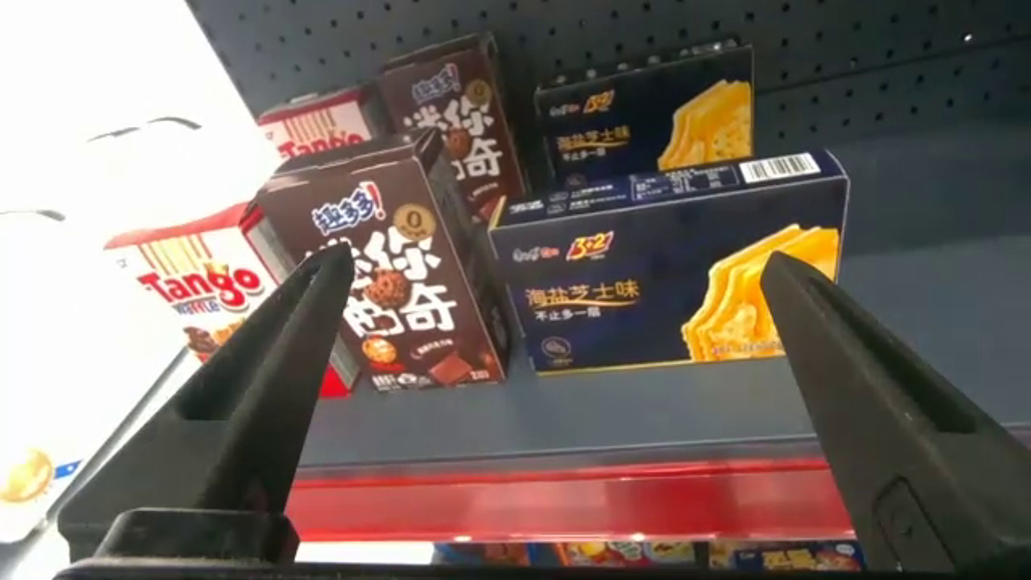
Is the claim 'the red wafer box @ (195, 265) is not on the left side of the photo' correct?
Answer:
no
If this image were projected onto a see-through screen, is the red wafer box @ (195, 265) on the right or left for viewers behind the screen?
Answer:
right
